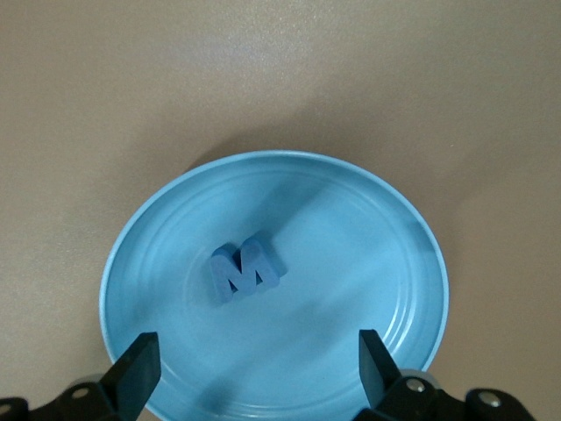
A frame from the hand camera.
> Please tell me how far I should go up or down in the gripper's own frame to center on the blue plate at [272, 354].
Down by 4.2 centimetres
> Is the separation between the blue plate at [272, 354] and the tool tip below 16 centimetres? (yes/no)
Yes
